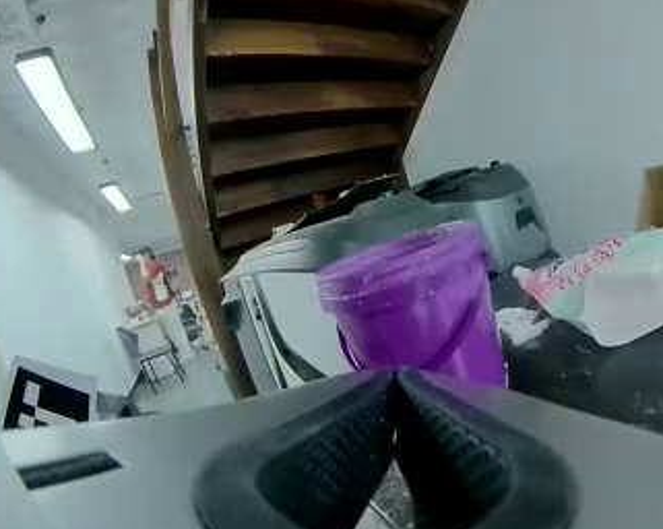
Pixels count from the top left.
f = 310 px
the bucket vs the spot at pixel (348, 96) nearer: the bucket
